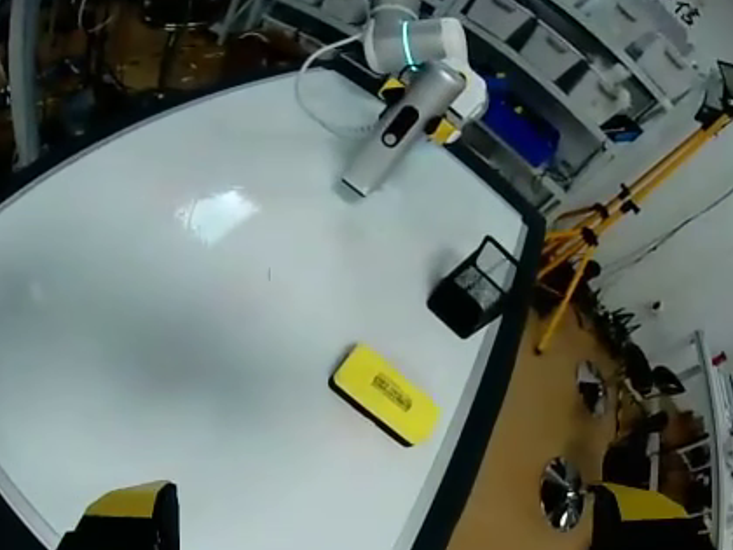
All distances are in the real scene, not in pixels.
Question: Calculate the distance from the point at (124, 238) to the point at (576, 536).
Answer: 2.02 m.

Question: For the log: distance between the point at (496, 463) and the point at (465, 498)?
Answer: 1.18 m.

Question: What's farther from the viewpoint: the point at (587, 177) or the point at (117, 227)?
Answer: The point at (587, 177).

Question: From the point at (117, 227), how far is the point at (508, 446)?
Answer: 1.58 m.

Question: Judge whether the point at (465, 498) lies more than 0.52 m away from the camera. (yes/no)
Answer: No.

